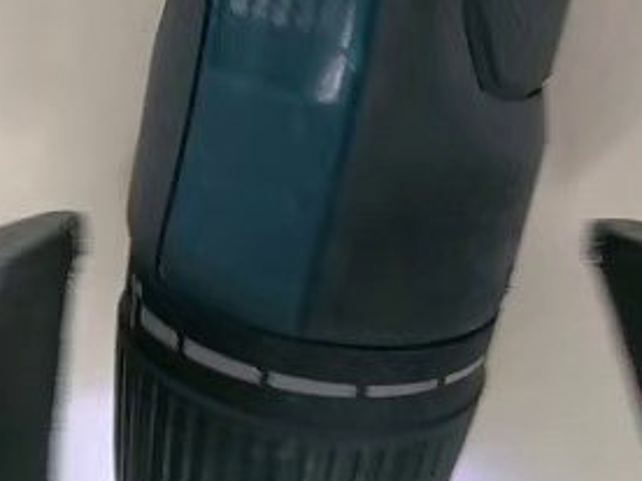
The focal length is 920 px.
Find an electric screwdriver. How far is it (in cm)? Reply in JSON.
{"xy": [359, 73], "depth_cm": 7.5}
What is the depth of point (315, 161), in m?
0.078
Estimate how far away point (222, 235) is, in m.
0.082
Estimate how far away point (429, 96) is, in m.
0.077
